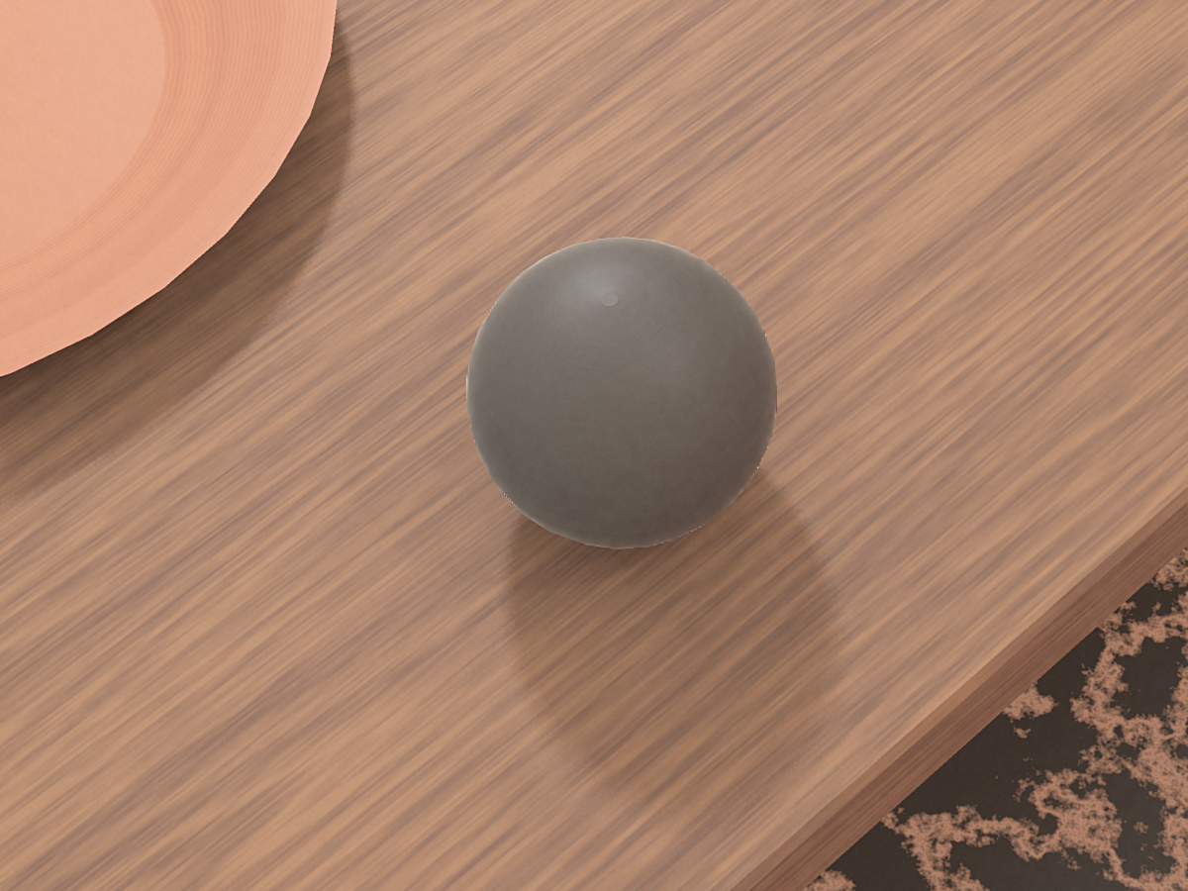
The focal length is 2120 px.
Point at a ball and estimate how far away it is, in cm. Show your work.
Position in the image: (622, 392)
Edges: (466, 393), (776, 393)
Size in the image = 776 − 466 = 310 px
Physical size ≈ 6.5 cm
Depth = focal length × physical size ÷ size in the image = 2120 × 6.5 ÷ 310 = 44.5 cm
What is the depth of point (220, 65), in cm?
55.0
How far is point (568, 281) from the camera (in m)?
0.431
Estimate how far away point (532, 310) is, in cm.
43.1
